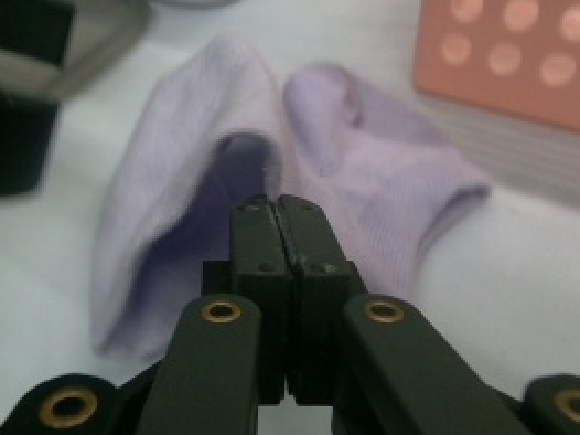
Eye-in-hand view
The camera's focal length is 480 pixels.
<question>What depth would a depth sensor at the camera report for the spot at pixel (56, 71)? In centimetres, please. Roughly is fine.</question>
<answer>20 centimetres</answer>
<question>What's the distance between the spot at pixel (382, 85) and the spot at pixel (115, 255)? In centimetres, please. Roughly is fine.</question>
<answer>13 centimetres</answer>
<question>Of the spot at pixel (115, 255) and the spot at pixel (393, 45), is the latter farther from the camera? (yes/no)</question>
<answer>yes</answer>
<question>farther from camera: the spot at pixel (111, 12) or the spot at pixel (382, 85)?</question>
<answer>the spot at pixel (111, 12)</answer>
